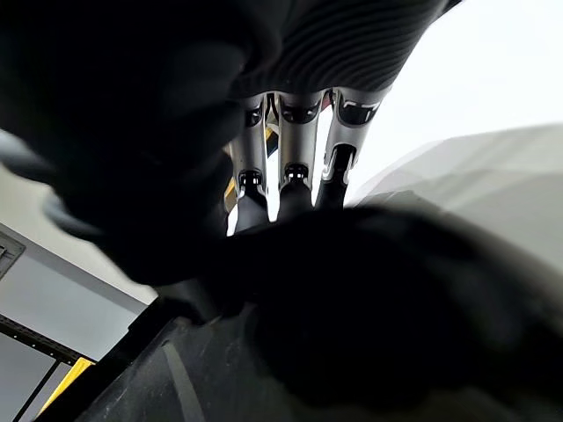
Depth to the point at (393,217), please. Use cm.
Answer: Somewhere near 9.5 centimeters.
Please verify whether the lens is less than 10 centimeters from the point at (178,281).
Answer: yes
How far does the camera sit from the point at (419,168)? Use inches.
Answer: I'd estimate 5.3 inches.
